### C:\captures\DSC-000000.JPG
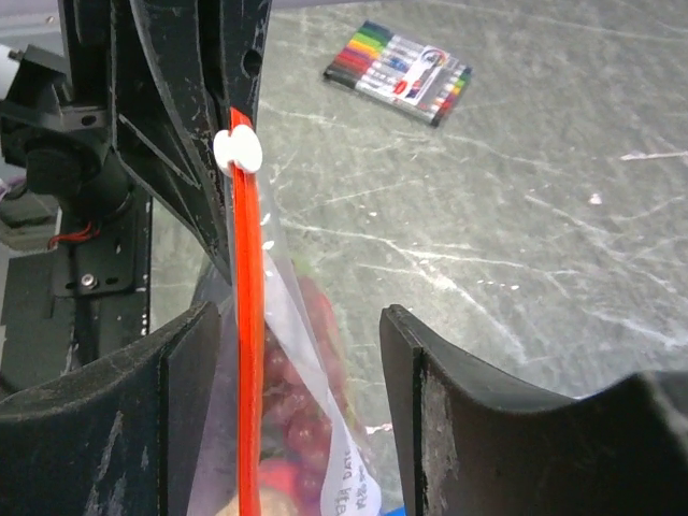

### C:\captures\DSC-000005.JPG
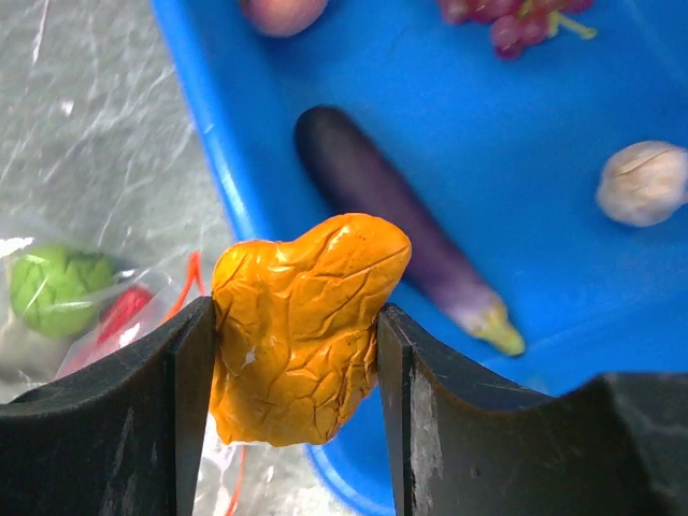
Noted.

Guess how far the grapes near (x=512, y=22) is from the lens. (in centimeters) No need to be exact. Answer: 30 cm
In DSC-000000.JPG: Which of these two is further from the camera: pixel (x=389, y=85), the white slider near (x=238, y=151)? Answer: pixel (x=389, y=85)
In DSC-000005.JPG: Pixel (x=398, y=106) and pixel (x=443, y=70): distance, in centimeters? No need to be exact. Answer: 4 cm
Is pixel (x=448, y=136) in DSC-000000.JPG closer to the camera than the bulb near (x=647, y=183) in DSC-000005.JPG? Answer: no
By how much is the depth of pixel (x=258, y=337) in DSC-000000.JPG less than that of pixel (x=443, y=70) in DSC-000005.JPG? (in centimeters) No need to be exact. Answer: 19 cm
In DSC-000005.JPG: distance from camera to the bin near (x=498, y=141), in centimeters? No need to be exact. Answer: 32 cm
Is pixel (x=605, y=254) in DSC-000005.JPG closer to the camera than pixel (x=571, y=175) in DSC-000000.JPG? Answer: yes
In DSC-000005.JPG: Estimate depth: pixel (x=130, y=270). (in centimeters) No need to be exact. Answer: 36 cm
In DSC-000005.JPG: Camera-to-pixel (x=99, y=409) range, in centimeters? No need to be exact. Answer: 7 cm
